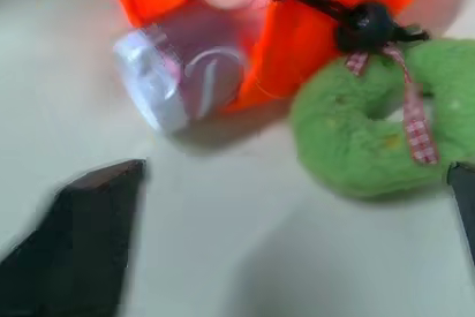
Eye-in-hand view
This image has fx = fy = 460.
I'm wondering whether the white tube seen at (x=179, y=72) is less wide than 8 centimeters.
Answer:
yes
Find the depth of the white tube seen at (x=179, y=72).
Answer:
14.8 centimeters
